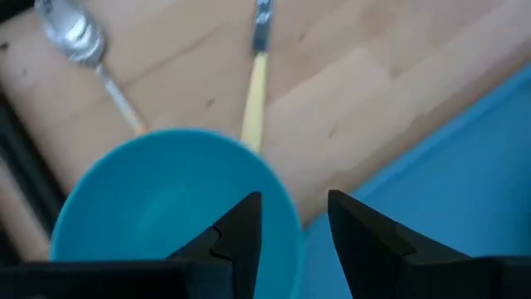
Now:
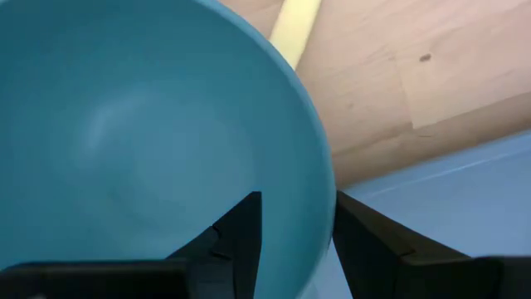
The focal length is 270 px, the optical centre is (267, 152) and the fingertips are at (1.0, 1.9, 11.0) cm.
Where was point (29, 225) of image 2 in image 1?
out of view
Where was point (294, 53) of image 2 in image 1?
[256, 142]
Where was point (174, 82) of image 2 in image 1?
[182, 182]
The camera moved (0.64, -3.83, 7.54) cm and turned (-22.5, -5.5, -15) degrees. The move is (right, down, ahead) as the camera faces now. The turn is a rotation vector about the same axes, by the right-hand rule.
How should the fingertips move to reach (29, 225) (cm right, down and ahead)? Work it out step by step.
Same point in image 1: out of view, so can't triangulate
Depth ≈ 13.9 cm
Right of the camera ≈ -12.5 cm
Down from the camera ≈ 3.8 cm
From the fingertips = (right, down, depth) - fingertips = (-12.5, 3.8, 13.9) - (1.0, 1.9, 11.0) = (-13.5, 1.9, 2.9) cm
Between the fingers? no
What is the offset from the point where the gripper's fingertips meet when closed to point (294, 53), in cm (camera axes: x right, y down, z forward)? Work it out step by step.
Same point in image 1: (256, 142)
Lens distortion: small, but the shift is too small to rely on once the turn is undone
Depth ≈ 14.9 cm
Right of the camera = (x - centre x) × depth / focal length = (294 - 267) × 14.9 / 270 = 1.5 cm
Down from the camera = (y - centre y) × depth / focal length = (53 - 152) × 14.9 / 270 = -5.5 cm
From the fingertips = (right, down, depth) - fingertips = (1.5, -5.5, 14.9) - (1.0, 1.9, 11.0) = (0.5, -7.4, 3.9) cm
Between the fingers? no
